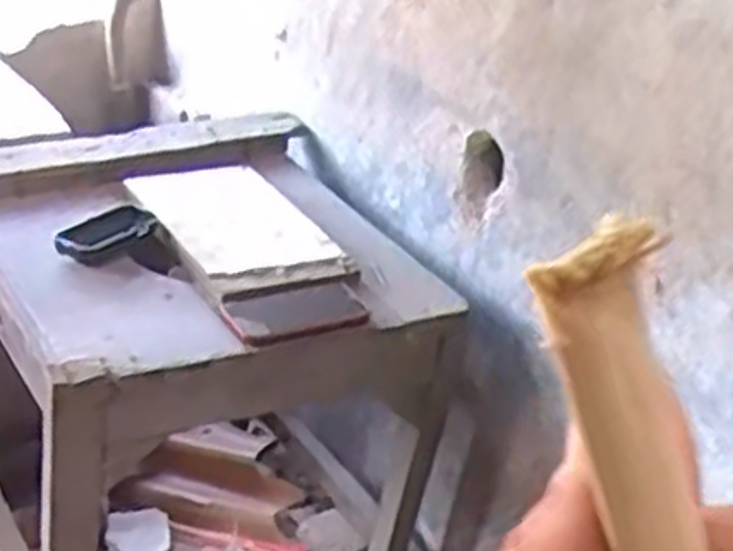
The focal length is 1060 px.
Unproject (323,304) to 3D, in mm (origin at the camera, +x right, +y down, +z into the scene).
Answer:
(-41, 28, 1009)

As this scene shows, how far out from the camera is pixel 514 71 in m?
1.025

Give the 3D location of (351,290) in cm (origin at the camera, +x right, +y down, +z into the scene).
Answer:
(-1.5, 1.5, 103.5)

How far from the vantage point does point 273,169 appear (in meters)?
1.278

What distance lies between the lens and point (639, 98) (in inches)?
36.20

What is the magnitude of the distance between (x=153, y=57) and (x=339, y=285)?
71.3 centimetres

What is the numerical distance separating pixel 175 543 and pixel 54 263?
0.448 m

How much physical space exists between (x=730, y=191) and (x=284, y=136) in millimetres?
588

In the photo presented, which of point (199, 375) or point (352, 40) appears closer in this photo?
point (199, 375)

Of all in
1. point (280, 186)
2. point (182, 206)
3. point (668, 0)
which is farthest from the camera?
point (280, 186)

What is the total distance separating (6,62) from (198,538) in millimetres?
807

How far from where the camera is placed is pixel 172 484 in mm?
1417

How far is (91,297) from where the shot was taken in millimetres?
1002

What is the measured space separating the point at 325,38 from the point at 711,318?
587 millimetres

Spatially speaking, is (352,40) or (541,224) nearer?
(541,224)

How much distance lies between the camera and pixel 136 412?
0.935m

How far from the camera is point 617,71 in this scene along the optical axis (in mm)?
924

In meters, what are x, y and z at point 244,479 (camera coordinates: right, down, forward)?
(-0.168, 0.282, 1.442)

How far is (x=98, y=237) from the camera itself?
1.024 m

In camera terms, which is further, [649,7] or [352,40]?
[352,40]

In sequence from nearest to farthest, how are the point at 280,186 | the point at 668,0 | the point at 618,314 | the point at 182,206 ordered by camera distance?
1. the point at 618,314
2. the point at 668,0
3. the point at 182,206
4. the point at 280,186

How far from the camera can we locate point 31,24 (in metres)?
2.032

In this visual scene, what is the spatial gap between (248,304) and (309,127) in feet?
1.285
